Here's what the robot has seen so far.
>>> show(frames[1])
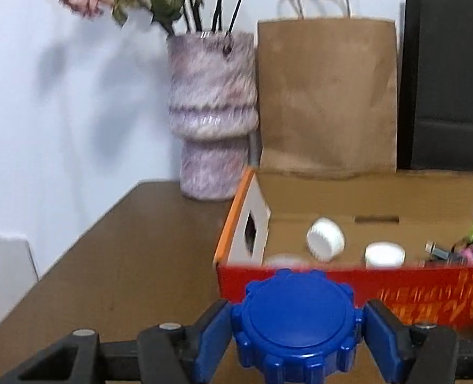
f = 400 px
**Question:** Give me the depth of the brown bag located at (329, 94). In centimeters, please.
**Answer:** 54.9 centimetres

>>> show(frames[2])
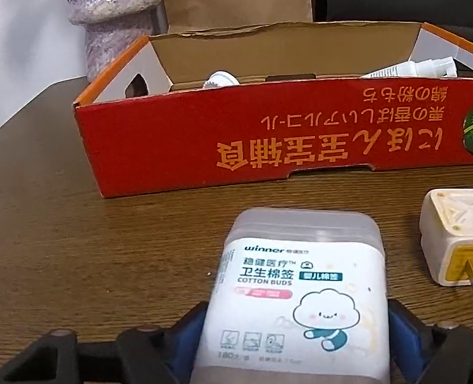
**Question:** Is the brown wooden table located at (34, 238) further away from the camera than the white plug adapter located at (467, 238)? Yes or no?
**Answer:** yes

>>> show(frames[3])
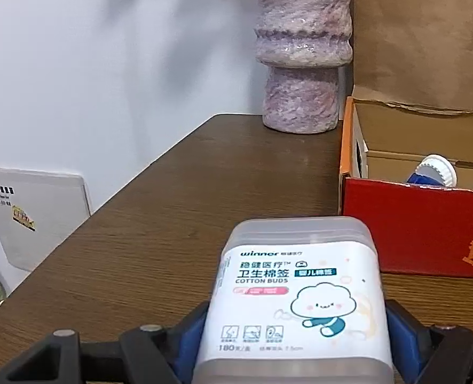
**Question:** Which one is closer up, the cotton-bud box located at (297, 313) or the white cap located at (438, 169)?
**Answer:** the cotton-bud box

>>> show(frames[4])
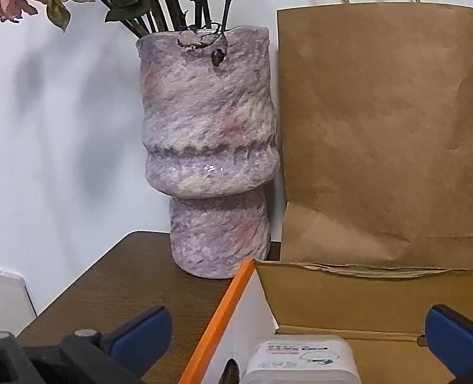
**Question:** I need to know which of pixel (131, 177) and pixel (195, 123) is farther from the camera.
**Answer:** pixel (131, 177)

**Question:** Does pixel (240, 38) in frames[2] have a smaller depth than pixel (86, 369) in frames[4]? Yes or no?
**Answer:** no

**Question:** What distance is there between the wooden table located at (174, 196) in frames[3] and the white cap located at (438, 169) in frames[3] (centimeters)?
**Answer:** 24.8 centimetres

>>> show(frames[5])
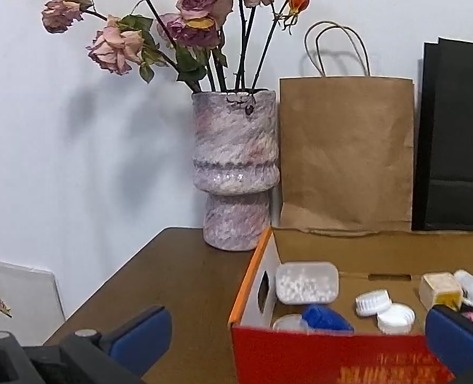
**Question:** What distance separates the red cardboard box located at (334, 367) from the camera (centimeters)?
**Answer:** 29.1 centimetres

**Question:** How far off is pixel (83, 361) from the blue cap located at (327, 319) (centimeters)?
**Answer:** 31.1 centimetres

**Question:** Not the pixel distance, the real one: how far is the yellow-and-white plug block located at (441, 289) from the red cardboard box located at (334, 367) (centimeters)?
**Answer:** 18.5 centimetres

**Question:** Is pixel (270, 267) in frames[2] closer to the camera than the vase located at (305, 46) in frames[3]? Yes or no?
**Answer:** yes

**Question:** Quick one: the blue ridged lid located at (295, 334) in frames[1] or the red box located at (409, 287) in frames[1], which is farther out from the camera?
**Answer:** the red box

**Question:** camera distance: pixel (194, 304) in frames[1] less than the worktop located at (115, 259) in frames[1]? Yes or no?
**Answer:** yes

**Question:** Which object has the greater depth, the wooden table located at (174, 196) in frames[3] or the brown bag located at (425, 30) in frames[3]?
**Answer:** the brown bag

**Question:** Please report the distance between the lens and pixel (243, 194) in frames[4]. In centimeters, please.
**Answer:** 38.0 centimetres

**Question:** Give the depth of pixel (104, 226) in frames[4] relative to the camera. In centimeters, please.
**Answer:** 58.5 centimetres

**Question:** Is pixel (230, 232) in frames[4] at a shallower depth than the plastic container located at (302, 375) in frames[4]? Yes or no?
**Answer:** no

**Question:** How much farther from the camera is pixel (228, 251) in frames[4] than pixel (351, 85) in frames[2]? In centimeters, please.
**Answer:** 15.8 centimetres

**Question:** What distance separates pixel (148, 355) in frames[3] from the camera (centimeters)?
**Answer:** 8.7 centimetres

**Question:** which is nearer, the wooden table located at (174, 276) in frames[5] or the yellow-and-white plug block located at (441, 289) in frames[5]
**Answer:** the yellow-and-white plug block

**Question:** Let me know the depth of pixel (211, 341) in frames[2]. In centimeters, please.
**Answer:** 11.2 centimetres

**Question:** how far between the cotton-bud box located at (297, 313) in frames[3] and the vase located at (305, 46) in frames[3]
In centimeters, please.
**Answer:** 41.6 centimetres

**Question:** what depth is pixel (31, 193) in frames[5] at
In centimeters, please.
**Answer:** 84.1 centimetres

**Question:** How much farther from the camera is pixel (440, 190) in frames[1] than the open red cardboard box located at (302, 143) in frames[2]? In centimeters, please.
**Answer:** 21.2 centimetres

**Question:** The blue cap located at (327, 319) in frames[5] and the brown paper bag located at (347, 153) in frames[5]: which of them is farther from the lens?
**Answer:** the brown paper bag

